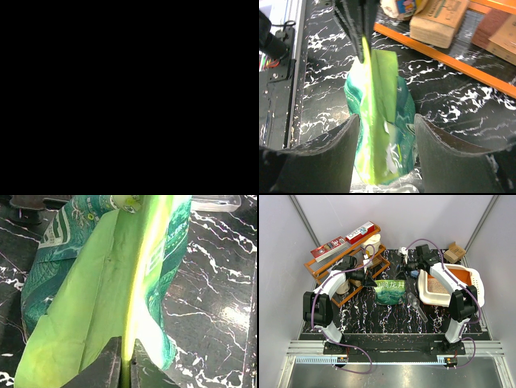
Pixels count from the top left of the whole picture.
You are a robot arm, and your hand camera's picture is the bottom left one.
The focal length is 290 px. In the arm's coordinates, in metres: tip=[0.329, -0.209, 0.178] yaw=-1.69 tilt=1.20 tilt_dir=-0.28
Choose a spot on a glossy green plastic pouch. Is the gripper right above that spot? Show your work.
Glossy green plastic pouch: pixel (105, 276)
Where the gripper would land: (63, 370)
Offset right in the image ≈ -0.007 m (as if seen from straight overhead; perspective puts the point's pixel right of the landing spot)
Offset up in the image ≈ 0.043 m
Image right, in the arm's axes = (cos(yaw), sin(yaw)) = (cos(-1.69), sin(-1.69)) = (-0.119, -0.993)
Image up, in the arm's axes = (-sin(yaw), cos(yaw)) = (0.993, -0.119)
Move = offset right × image right + offset up × image up = -0.007 × (-0.119, -0.993) + 0.043 × (0.993, -0.119) = (0.044, 0.002) m
Goal = tip + move = (0.329, -0.209) + (0.044, 0.002) = (0.373, -0.207) m
Length of the move = √(0.044² + 0.002²) = 0.044 m
Lined up (within 0.02 m)? 0.044 ≥ 0.02, so no
